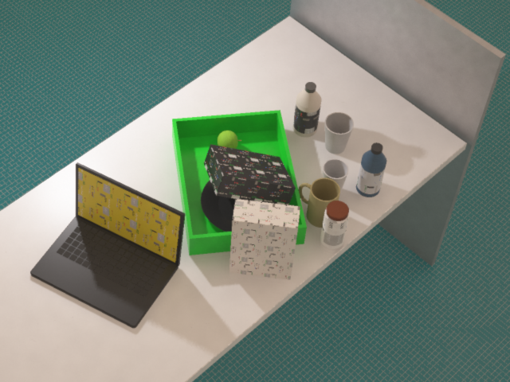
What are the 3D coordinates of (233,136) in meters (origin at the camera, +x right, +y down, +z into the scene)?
(-0.060, -0.148, 2.894)

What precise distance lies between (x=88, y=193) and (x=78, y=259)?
6.56 inches

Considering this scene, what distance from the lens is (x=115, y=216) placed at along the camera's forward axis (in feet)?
8.806

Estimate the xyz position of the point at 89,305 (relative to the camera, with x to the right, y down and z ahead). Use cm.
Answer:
(-40.5, 28.0, 261.1)

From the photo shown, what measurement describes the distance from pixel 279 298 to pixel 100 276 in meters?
0.449

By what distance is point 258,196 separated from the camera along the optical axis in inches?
106.46

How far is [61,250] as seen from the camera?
2696 mm

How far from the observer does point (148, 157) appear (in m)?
2.911

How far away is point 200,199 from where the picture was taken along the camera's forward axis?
282.9 cm

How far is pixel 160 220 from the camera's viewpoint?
2608mm

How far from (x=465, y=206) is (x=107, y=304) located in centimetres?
153.4

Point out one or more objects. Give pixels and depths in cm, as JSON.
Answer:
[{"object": "jar", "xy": [335, 224], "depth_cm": 266.6}, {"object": "box", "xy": [249, 175], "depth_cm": 269.1}]

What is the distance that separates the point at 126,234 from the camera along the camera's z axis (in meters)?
2.709

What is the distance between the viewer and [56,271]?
265.8 cm

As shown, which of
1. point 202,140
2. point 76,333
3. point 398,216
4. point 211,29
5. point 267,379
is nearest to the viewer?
point 76,333

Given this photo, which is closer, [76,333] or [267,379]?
[76,333]

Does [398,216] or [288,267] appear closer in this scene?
[288,267]

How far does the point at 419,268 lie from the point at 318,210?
87.3cm
